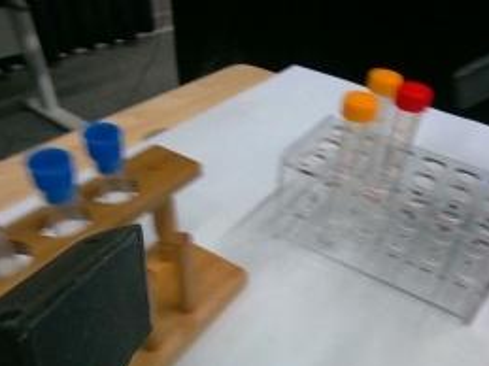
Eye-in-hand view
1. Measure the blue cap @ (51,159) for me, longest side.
2.1 cm.
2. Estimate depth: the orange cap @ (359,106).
23.2 cm.
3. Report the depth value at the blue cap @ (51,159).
16.0 cm.
